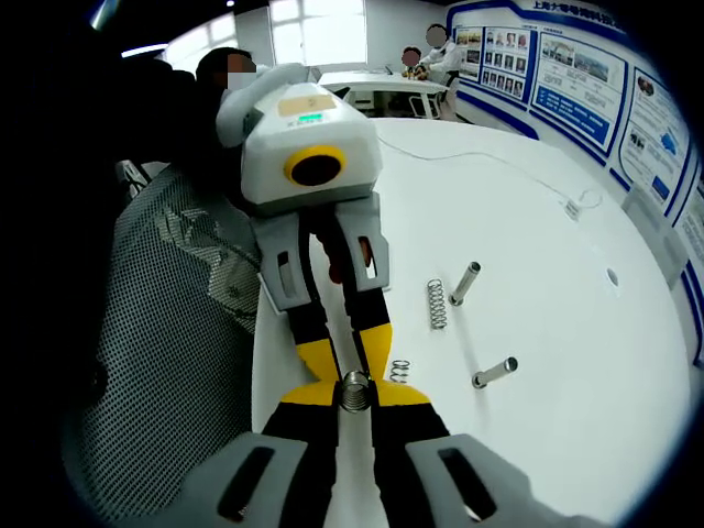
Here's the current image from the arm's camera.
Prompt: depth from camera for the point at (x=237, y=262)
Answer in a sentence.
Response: I'd estimate 26.7 cm.

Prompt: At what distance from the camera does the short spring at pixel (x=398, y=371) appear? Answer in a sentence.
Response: The depth is 19.0 cm.

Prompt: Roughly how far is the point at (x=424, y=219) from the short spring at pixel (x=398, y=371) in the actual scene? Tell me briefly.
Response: Best guess: 20.9 cm.

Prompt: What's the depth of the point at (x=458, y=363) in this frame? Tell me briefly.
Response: 19.0 cm from the camera.

